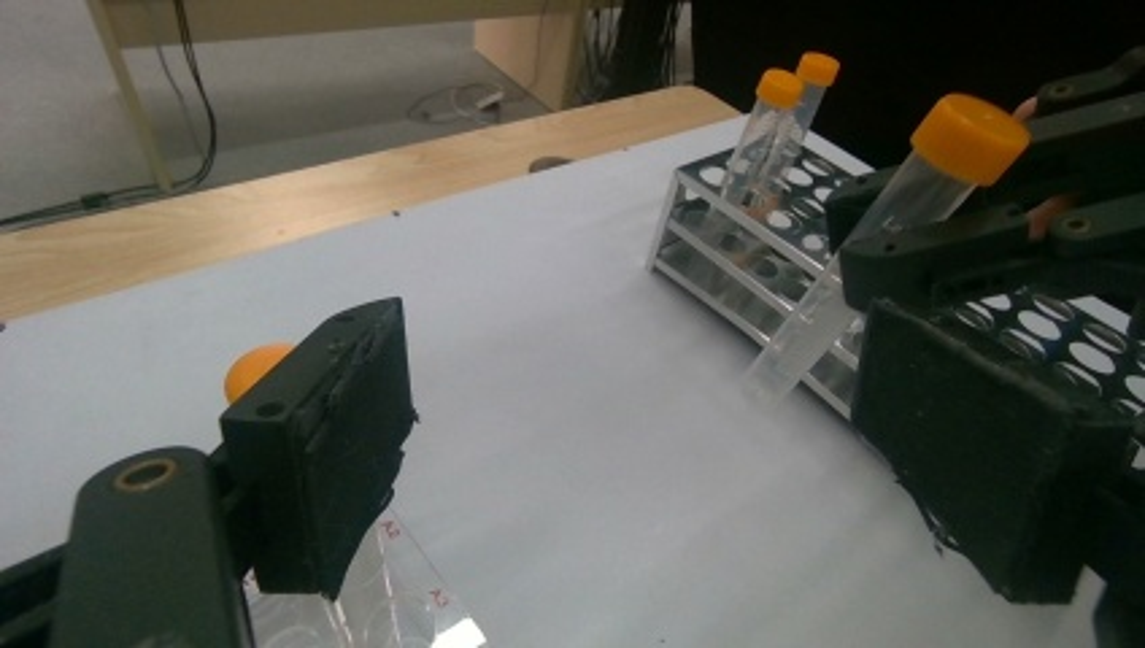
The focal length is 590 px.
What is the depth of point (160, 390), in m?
0.262
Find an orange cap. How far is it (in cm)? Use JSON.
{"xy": [970, 141], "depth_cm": 12.5}
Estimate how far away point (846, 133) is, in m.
1.149
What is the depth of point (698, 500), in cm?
26.5
